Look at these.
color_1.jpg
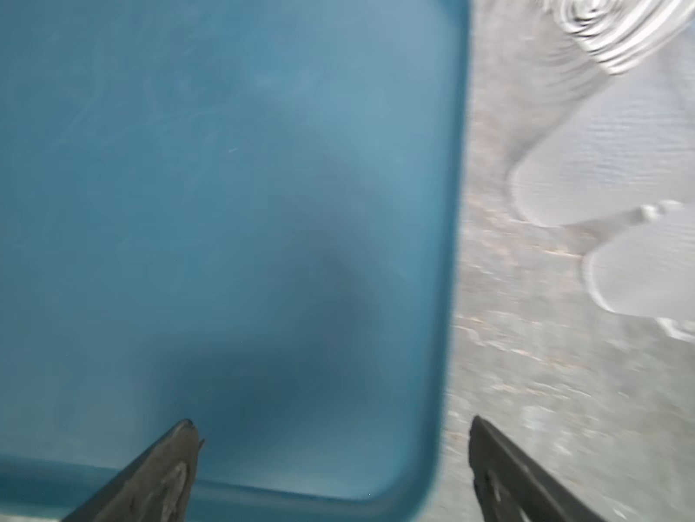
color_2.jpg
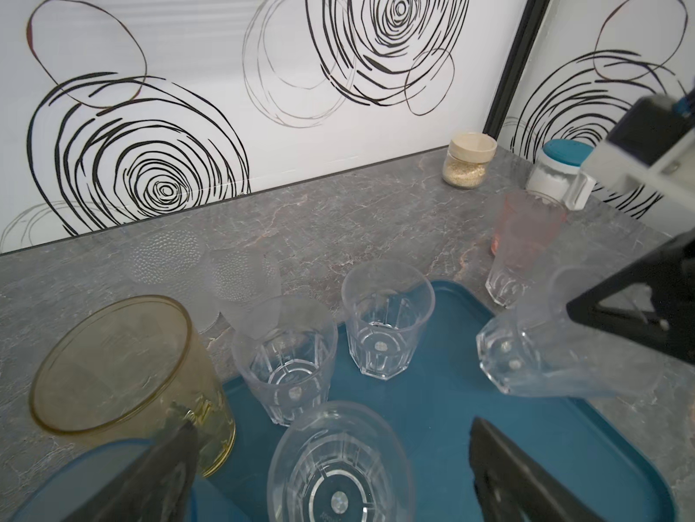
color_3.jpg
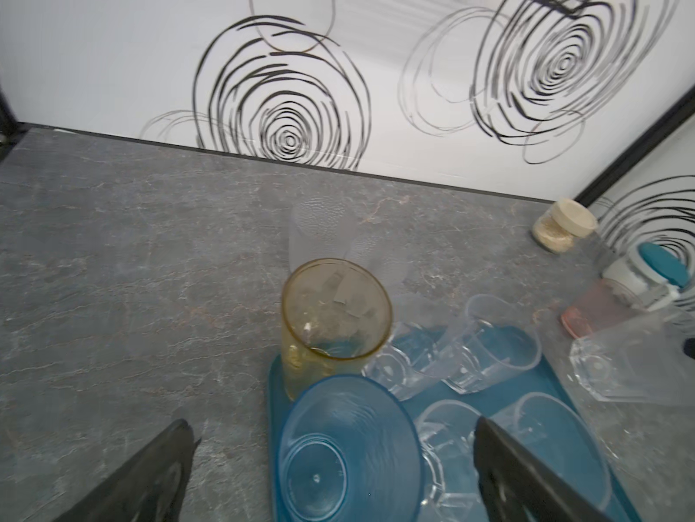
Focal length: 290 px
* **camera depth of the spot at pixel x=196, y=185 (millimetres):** 439
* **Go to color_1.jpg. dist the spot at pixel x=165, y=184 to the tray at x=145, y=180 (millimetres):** 8
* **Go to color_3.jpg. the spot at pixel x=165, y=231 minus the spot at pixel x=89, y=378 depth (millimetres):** 117
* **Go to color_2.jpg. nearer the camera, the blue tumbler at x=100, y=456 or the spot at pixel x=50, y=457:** blue tumbler at x=100, y=456
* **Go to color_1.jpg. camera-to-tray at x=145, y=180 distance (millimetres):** 133
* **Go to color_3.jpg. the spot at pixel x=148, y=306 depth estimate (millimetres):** 313
